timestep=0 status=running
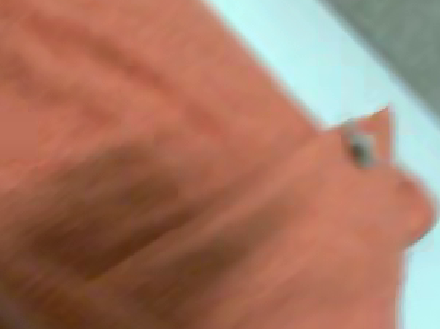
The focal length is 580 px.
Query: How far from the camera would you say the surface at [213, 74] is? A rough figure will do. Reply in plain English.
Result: Looks like 16 inches.
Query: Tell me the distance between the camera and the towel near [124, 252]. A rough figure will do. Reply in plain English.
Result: 11 inches.
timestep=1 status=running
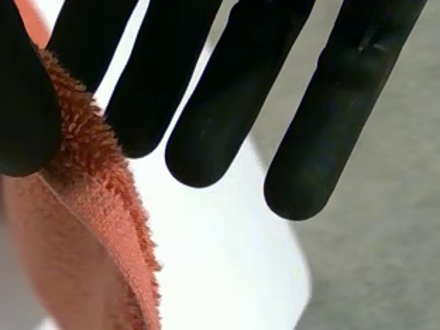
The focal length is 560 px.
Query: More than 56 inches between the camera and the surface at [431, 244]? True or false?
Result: False.
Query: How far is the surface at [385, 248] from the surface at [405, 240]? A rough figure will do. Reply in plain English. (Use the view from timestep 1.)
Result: Close to 1 inch.
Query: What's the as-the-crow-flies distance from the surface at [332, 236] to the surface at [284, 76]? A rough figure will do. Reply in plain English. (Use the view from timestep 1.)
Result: Around 9 inches.
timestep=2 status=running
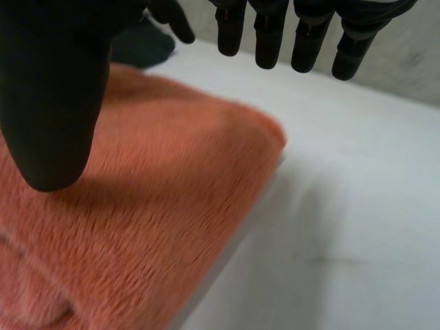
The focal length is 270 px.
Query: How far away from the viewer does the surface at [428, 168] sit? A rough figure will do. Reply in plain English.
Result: Estimated at 12 inches.
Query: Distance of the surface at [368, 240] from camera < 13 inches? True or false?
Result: True.
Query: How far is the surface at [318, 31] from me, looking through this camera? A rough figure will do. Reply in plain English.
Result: Estimated at 5 inches.
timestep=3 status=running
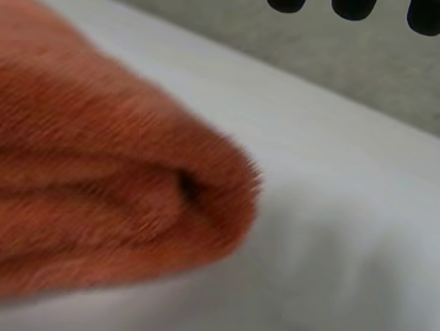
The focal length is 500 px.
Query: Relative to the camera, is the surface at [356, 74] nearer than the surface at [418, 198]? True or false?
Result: False.
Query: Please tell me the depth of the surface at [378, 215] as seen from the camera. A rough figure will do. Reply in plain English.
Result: About 11 inches from the camera.
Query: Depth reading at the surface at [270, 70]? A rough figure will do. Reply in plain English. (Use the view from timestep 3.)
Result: Depth: 21 inches.
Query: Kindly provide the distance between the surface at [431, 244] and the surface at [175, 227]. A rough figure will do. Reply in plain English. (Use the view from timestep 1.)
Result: I get 14 inches.
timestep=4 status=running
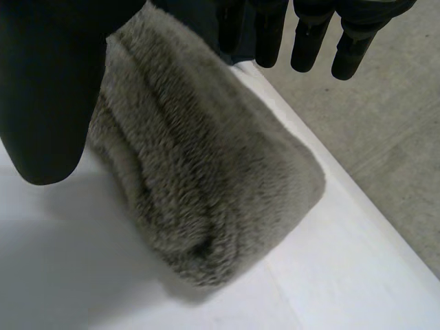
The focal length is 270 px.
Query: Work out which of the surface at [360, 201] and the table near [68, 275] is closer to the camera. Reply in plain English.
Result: Going with the table near [68, 275].
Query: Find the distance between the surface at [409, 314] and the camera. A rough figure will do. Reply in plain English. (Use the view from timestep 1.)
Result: About 30 inches from the camera.
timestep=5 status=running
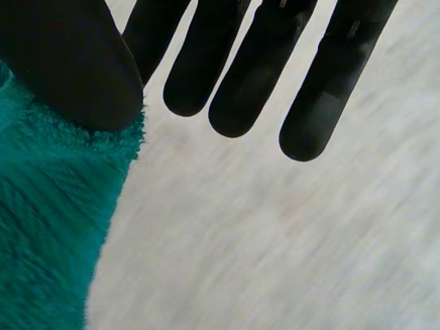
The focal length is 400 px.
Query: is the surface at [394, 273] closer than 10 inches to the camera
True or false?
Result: False.
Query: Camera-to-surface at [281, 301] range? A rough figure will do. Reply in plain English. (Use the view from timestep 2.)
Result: The surface at [281, 301] sits about 6 inches away.
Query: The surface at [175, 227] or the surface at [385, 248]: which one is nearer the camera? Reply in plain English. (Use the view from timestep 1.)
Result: Looks like the surface at [175, 227].
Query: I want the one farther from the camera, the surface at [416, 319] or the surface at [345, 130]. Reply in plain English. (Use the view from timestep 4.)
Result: It's the surface at [345, 130].
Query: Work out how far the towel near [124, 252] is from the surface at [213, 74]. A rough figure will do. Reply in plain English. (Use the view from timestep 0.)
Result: Around 7 inches.
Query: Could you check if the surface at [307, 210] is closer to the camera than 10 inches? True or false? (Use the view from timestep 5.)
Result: False.
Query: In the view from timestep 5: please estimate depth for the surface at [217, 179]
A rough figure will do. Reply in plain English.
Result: 22 inches, roughly.
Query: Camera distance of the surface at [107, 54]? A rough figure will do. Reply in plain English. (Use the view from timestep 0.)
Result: Roughly 14 inches from the viewpoint.
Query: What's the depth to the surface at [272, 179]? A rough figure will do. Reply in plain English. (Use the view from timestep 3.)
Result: The surface at [272, 179] sits about 11 inches away.
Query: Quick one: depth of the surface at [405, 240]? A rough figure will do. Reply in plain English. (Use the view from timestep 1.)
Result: Around 29 inches.
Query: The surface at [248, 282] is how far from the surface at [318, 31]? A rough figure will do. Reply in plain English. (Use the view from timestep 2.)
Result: Somewhere around 5 inches.
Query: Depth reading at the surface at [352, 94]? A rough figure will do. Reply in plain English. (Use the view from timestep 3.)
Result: Roughly 21 inches from the viewpoint.
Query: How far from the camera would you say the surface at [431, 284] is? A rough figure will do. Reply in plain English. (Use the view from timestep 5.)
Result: It's roughly 25 inches from the lens.
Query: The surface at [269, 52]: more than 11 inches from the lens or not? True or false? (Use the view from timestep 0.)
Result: True.
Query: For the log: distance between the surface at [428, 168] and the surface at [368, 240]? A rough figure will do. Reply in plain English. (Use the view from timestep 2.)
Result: Looks like 7 inches.
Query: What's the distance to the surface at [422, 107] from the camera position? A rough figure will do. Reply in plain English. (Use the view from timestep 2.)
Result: Estimated at 20 inches.
